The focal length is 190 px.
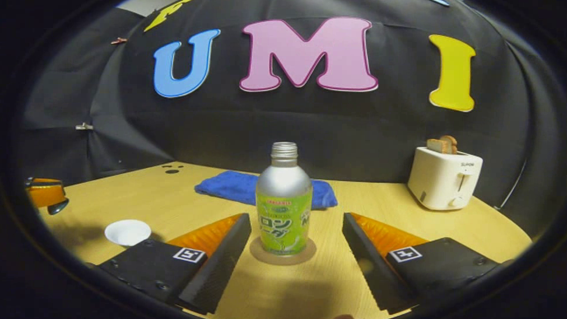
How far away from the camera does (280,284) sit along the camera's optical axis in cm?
18.7

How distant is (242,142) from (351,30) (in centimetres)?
50.5

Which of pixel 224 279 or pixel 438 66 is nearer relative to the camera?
pixel 224 279

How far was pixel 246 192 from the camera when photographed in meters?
0.444

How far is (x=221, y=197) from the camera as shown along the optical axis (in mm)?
443

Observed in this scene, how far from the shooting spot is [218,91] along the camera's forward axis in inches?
20.25

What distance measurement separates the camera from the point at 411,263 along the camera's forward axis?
0.200ft

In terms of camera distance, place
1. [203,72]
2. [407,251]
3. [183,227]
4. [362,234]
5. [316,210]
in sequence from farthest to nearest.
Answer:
[203,72] → [316,210] → [183,227] → [362,234] → [407,251]

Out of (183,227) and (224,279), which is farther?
(183,227)

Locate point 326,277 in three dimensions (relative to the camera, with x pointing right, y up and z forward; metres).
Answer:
(0.053, -0.183, 0.196)

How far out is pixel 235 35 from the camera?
0.431m

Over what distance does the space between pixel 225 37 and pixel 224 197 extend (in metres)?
0.542

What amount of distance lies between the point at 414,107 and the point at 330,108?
24.8 centimetres

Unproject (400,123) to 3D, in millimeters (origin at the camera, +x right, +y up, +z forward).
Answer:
(328, 110, 434)

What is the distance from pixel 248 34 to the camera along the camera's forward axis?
0.421m

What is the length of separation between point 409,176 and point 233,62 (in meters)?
0.697

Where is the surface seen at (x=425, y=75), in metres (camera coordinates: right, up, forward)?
(0.391, 0.261, 0.347)

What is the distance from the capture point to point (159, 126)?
1.870 ft

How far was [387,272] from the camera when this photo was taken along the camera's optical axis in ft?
0.216

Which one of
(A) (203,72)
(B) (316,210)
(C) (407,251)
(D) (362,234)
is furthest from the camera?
(A) (203,72)

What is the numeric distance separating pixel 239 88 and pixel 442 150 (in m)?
0.586

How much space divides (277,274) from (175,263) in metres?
0.188
